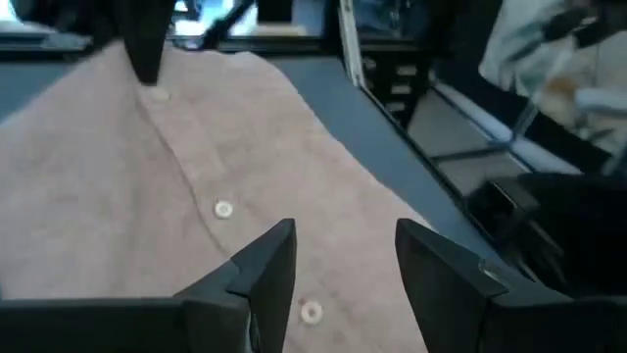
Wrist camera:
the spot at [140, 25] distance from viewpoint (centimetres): 23.0
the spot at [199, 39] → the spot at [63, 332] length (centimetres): 55.2
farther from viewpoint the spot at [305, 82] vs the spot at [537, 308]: spot at [305, 82]
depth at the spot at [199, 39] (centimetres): 50.6
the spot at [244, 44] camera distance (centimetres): 54.9
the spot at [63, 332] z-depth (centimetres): 3.6
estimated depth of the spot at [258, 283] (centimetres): 6.4
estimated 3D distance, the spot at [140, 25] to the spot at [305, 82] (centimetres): 29.3
